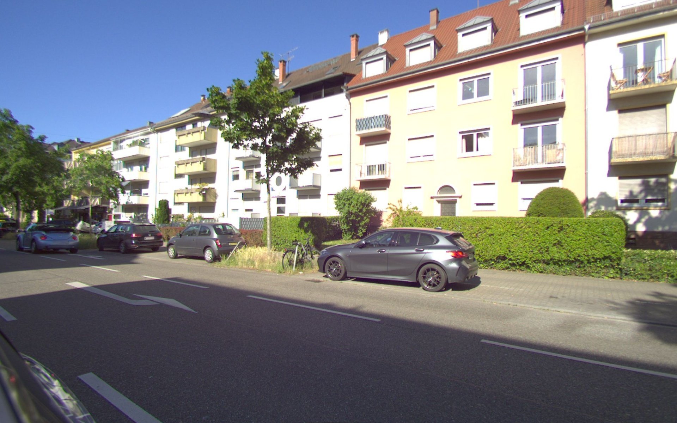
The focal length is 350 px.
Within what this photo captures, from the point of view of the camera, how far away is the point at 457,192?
65.3 ft

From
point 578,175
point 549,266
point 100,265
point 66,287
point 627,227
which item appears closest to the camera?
point 66,287

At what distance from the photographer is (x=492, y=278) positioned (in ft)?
33.1

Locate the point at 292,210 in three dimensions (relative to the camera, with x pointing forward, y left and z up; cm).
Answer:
(2737, 317, -4)

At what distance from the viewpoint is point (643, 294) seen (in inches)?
312

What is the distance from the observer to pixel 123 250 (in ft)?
56.0

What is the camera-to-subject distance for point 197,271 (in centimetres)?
1162

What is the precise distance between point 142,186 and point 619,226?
4368 cm

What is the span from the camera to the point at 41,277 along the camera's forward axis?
367 inches

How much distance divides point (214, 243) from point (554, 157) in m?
15.7

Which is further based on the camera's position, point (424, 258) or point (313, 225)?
point (313, 225)

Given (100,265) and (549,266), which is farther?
(100,265)

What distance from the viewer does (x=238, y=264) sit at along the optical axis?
12.1 m

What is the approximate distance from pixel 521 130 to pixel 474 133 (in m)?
2.37

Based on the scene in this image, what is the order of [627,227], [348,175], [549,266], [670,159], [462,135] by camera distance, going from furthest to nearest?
[348,175] → [462,135] → [670,159] → [549,266] → [627,227]

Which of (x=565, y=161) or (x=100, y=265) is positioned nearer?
(x=100, y=265)

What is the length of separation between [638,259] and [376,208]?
1460 centimetres

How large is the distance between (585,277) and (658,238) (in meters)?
8.02

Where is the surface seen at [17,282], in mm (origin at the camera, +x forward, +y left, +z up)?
(8703, 7802, -1732)

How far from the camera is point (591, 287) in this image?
8.59 m

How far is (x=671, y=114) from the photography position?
14837 millimetres

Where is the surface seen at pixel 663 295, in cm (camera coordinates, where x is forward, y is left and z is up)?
(769, -722, -181)

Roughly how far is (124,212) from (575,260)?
46919mm
